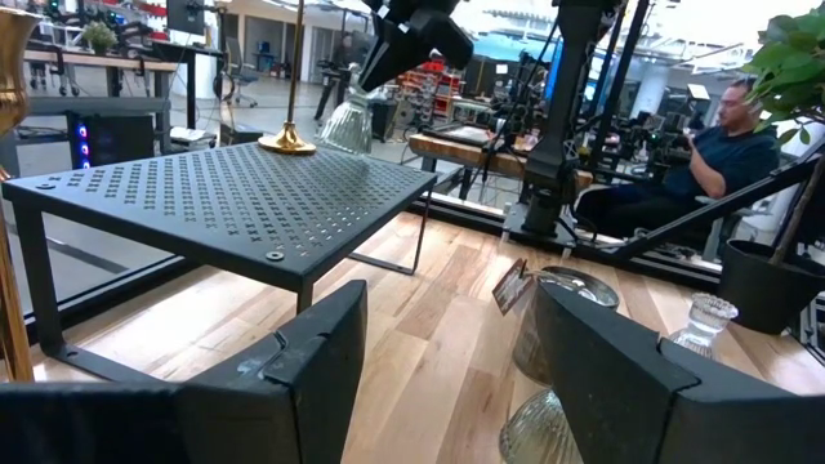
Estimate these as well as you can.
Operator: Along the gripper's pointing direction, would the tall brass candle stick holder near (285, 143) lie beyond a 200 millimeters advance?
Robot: Yep.
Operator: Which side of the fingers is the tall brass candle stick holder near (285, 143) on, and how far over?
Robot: Roughly 162 millimeters to the left for the tall brass candle stick holder near (285, 143).
